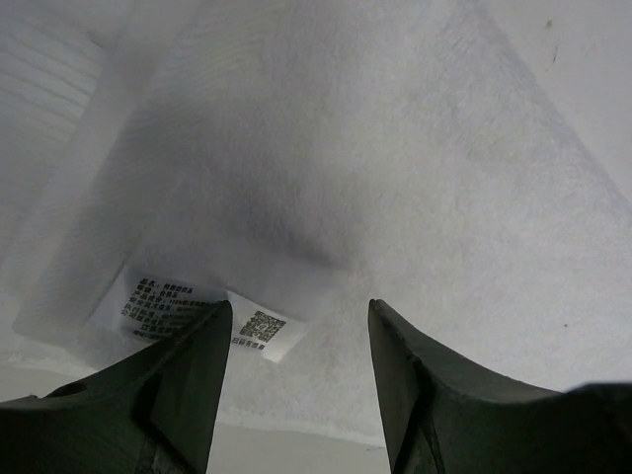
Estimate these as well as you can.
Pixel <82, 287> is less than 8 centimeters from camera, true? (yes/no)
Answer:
no
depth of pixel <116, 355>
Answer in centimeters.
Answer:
16.4 centimeters
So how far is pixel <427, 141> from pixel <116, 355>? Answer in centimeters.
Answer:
15.9 centimeters
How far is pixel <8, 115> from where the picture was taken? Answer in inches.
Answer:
4.3 inches
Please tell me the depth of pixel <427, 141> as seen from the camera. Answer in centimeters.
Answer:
15.4 centimeters
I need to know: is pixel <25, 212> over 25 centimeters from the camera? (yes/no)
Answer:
no
